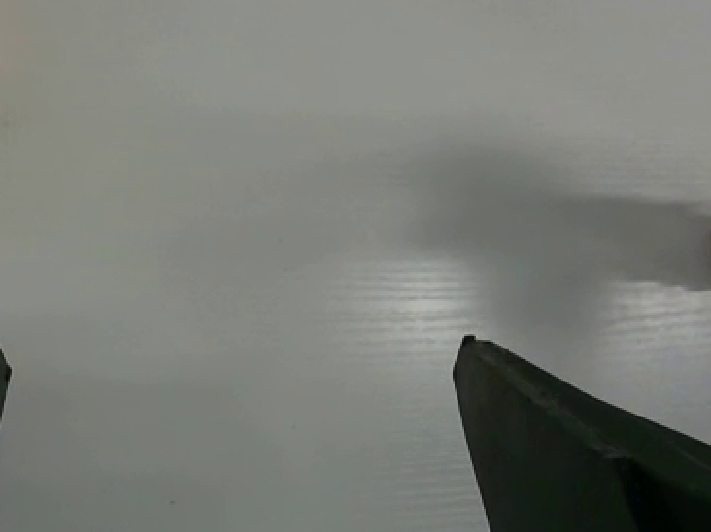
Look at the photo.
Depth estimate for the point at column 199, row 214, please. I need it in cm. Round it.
35
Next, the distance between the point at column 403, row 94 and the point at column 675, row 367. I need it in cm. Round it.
18
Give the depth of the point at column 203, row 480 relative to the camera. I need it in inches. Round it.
13
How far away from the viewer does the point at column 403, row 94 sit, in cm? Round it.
37
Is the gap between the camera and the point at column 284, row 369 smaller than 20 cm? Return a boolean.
False
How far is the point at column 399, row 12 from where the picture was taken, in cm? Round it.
38
